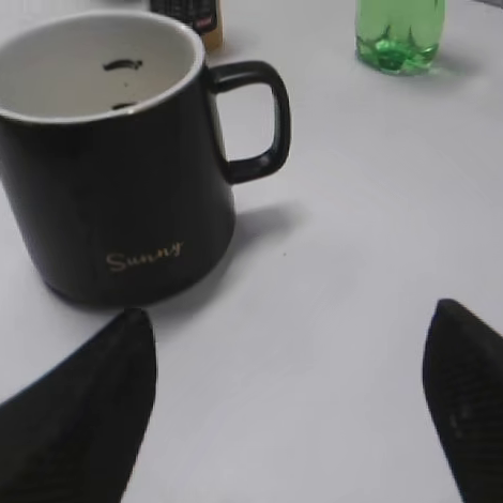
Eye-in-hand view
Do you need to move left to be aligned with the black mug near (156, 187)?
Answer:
Yes
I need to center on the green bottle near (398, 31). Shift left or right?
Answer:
Right
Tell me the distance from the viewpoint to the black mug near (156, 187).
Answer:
0.195 m
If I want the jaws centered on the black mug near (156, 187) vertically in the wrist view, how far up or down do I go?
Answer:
Up: 0.009 m
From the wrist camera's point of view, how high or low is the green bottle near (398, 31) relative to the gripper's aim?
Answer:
Up: 0.053 m
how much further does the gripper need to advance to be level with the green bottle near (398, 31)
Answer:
0.275 m
